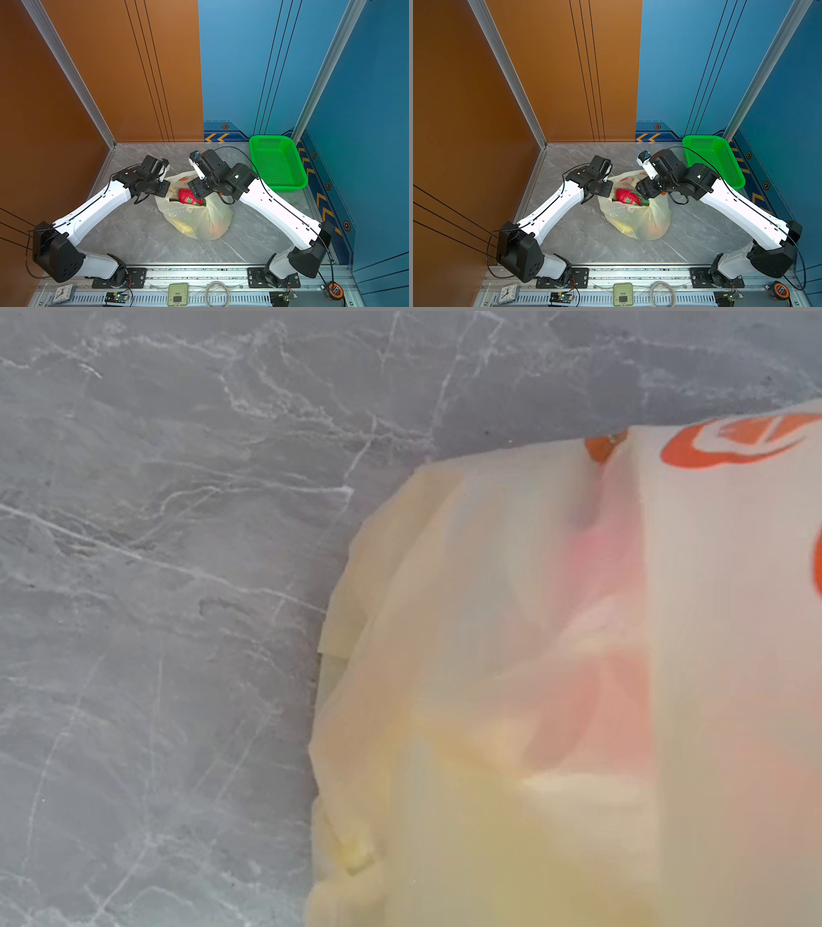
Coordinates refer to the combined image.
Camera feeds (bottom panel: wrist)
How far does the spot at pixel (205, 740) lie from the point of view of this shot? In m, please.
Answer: 0.251
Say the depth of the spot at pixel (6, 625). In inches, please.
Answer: 9.7
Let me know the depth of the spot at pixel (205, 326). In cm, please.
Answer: 25.3
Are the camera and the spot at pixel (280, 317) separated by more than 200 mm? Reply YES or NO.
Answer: YES
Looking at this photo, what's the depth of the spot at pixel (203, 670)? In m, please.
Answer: 0.251
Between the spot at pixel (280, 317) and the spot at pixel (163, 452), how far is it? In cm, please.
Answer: 5.4
